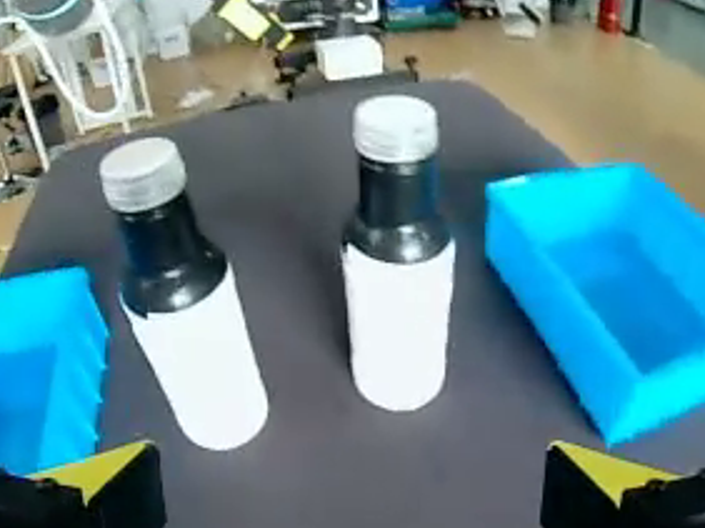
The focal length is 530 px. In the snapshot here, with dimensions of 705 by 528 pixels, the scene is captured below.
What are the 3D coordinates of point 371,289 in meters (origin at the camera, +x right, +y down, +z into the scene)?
(0.010, 0.014, 0.289)

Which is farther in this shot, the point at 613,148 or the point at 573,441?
the point at 613,148

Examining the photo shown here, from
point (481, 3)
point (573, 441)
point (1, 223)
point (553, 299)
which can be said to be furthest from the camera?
point (481, 3)

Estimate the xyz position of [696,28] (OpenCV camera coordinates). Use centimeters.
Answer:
(276.4, -193.0, 331.9)

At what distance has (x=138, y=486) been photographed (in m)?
0.097

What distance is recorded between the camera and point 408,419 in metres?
0.344

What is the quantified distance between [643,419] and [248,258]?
363mm

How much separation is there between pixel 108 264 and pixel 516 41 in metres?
3.884

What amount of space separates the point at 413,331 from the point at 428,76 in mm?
3047

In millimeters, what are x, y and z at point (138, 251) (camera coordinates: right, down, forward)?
(-103, -6, 241)

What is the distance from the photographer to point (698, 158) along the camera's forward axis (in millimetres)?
2195

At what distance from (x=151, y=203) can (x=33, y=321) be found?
0.243 metres

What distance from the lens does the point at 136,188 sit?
0.222 m

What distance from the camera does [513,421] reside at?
13.21 inches

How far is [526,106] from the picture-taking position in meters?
2.696

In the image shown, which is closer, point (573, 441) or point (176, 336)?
point (176, 336)

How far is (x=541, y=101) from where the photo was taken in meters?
2.746

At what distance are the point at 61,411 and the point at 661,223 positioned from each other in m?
0.501

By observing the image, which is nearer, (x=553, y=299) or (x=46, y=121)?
(x=553, y=299)

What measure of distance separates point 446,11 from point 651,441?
4.392 m

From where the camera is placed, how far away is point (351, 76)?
2.623 metres

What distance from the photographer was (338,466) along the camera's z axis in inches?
12.50

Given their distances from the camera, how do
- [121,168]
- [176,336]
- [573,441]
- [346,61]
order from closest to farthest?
[121,168], [176,336], [573,441], [346,61]
